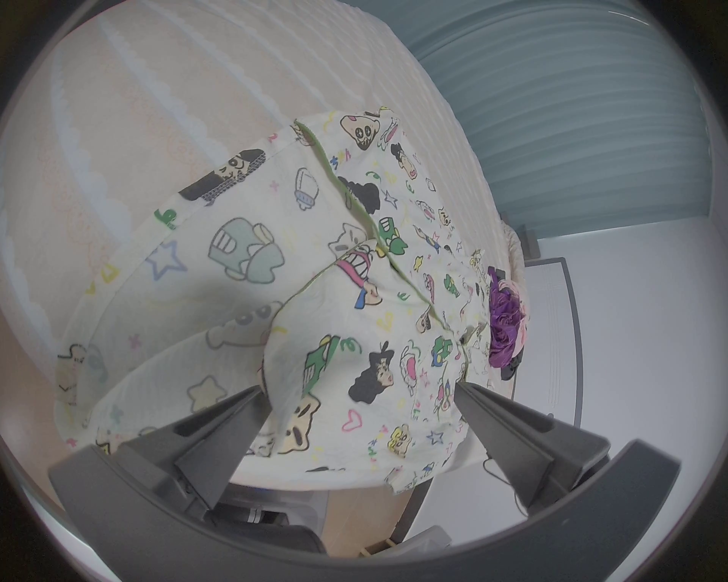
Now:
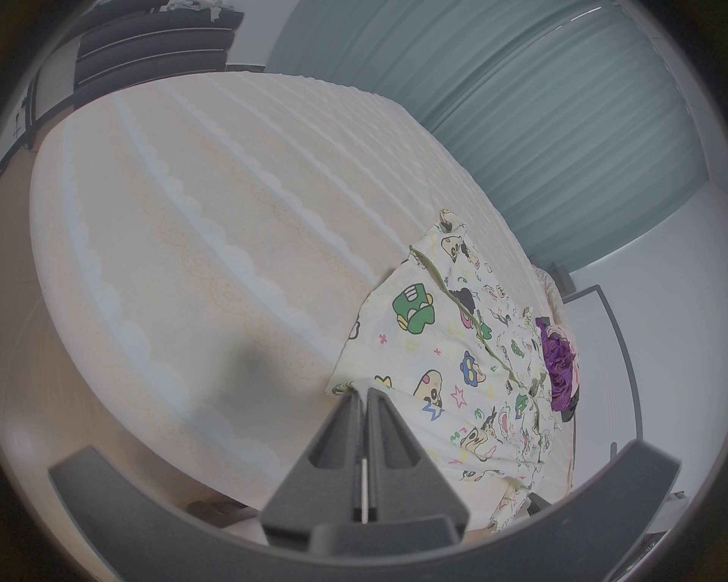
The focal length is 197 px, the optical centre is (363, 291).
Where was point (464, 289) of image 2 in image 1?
[371, 185]
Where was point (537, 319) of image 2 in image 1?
[490, 268]
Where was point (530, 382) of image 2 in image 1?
[463, 328]
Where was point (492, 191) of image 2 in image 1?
[474, 135]
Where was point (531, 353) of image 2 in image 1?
[470, 297]
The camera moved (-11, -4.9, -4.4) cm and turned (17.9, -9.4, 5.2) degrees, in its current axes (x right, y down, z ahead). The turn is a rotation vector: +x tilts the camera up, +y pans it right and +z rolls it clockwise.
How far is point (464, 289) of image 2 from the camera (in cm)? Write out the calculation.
In image 1: (371, 185)
Lens distortion: too large to triangulate
Depth by eye ≈ 26.4 cm
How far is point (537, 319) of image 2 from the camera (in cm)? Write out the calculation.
In image 1: (490, 268)
Lens distortion: too large to triangulate
Depth by eye ≈ 57.2 cm
